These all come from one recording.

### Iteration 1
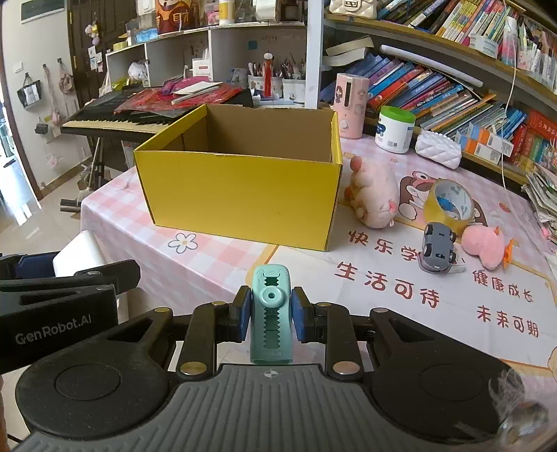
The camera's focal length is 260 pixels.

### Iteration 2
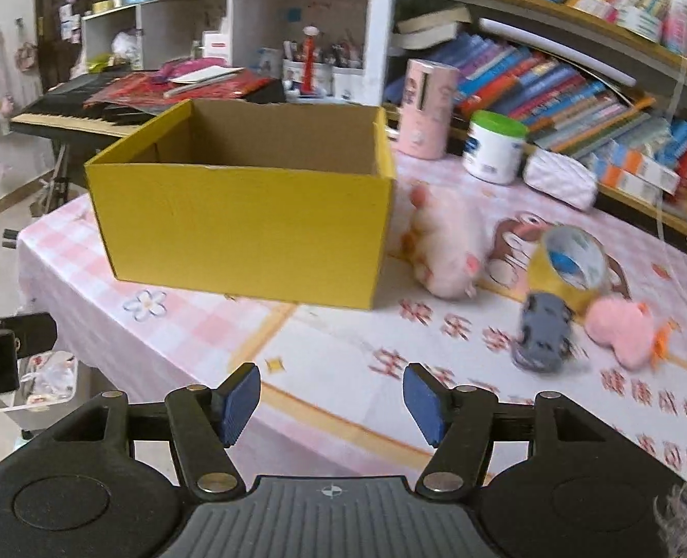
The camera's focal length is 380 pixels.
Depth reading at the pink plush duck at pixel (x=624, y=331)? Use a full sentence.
The range from the camera to the pink plush duck at pixel (x=624, y=331) is 27.5cm.
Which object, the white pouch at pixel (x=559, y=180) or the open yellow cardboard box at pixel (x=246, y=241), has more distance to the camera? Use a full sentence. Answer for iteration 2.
Of the two, the white pouch at pixel (x=559, y=180) and the open yellow cardboard box at pixel (x=246, y=241), the farther is the white pouch.
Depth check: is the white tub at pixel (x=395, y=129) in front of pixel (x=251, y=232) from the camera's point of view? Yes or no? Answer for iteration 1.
no
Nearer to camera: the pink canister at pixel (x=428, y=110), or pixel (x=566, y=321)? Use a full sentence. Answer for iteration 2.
From the camera's viewpoint, the closer of the pink canister at pixel (x=428, y=110) and pixel (x=566, y=321) is pixel (x=566, y=321).
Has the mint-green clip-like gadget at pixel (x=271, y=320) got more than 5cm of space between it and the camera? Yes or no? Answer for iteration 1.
yes
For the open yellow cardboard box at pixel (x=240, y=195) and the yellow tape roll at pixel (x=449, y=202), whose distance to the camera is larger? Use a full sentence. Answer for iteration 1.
From the camera's viewpoint, the farther of the open yellow cardboard box at pixel (x=240, y=195) and the yellow tape roll at pixel (x=449, y=202) is the yellow tape roll.
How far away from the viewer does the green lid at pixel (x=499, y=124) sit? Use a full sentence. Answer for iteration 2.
The green lid at pixel (x=499, y=124) appears at a camera distance of 51.4cm.
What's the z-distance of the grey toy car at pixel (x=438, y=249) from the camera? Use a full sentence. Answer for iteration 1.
The distance between the lens and the grey toy car at pixel (x=438, y=249) is 26.7cm.
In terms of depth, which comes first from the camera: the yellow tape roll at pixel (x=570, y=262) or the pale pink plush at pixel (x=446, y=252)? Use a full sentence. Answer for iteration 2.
In the comparison between the yellow tape roll at pixel (x=570, y=262) and the pale pink plush at pixel (x=446, y=252), the closer to the camera is the pale pink plush.
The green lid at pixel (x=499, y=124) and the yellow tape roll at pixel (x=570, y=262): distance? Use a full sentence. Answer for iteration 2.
The yellow tape roll at pixel (x=570, y=262) lies at a distance from the green lid at pixel (x=499, y=124) of about 25.4cm.
